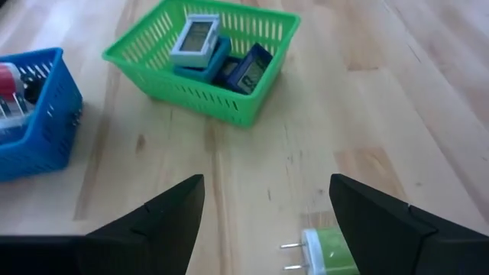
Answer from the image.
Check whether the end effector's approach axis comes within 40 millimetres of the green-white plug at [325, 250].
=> no
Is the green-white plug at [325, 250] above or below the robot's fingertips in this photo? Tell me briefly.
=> The green-white plug at [325, 250] appears below the robot's fingertips in the photo.
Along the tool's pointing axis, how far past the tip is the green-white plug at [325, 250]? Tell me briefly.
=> Looks like 14 millimetres.
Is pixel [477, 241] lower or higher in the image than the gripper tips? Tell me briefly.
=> Pixel [477, 241] is lower in the image.
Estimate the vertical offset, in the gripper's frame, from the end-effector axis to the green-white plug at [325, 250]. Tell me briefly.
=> It's 52 millimetres down in the gripper's frame.
